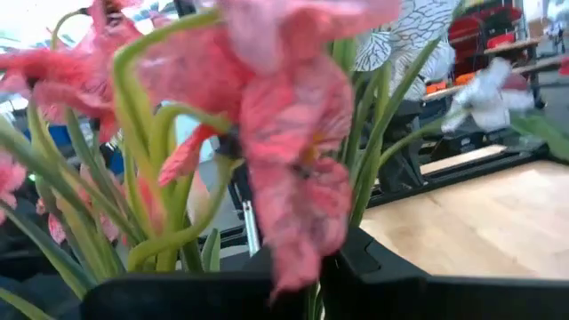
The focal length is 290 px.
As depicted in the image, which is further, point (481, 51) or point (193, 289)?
point (481, 51)

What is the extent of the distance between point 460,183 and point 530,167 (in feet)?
0.51

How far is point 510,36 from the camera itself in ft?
11.68

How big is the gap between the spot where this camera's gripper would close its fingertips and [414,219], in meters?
0.59

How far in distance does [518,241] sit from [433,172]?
0.33 metres

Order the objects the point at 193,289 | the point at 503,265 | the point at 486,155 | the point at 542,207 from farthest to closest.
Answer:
the point at 486,155, the point at 542,207, the point at 503,265, the point at 193,289

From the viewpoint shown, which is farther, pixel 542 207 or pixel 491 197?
pixel 491 197

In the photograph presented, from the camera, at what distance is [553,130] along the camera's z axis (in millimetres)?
294

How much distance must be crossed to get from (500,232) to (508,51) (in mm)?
4038

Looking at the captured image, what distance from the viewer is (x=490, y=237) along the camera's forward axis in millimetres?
497

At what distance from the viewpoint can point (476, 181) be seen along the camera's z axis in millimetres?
700

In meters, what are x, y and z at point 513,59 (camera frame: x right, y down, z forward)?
(2.661, -1.212, 3.361)

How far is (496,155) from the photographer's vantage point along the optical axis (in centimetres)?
77.9

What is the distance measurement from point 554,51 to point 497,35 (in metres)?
0.92

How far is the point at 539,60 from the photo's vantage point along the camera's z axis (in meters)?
3.07

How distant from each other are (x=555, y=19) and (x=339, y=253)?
4236 millimetres

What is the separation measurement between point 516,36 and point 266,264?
4657 mm

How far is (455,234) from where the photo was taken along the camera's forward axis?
0.53 meters

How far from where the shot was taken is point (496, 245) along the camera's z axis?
1.553 ft

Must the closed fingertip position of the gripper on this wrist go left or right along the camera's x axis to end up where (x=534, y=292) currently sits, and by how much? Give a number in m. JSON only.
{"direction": "right", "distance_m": 0.020}

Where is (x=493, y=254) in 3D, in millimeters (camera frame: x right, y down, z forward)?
(329, 147, 455)

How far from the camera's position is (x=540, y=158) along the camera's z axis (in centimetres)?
70.7

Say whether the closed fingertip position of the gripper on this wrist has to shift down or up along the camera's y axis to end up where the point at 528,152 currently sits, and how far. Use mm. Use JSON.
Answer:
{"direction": "up", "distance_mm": 44}

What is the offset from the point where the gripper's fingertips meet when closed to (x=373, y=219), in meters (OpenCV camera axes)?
(0.194, 0.115, 0.568)

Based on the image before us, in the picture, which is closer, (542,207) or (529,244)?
(529,244)

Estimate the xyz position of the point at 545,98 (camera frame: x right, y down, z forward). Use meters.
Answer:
(3.454, -0.857, 3.826)

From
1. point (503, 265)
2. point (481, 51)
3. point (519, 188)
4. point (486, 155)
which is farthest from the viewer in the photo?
point (481, 51)
